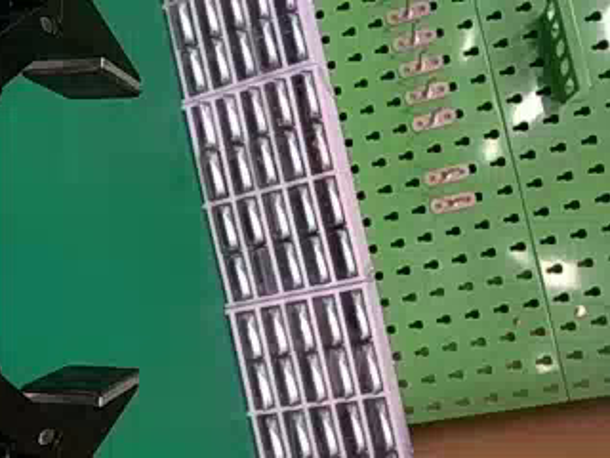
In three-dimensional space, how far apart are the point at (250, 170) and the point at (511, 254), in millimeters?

458 millimeters

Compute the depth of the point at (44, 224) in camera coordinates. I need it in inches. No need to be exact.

15 inches

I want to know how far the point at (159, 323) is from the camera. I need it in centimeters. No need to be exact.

50 centimeters

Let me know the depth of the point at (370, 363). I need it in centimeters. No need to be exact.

58 centimeters

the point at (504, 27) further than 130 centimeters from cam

no

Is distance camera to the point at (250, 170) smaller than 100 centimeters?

yes

